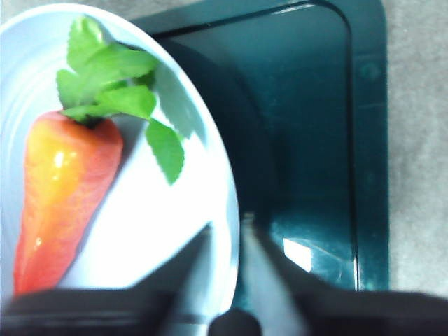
required end effector move to reach the carrot at (72, 159): 69 mm to the left, then 26 mm up, then 25 mm forward.
delta to the dark green tray at (297, 68) (gripper frame): 27 mm to the right, then 63 mm up, then 32 mm forward.
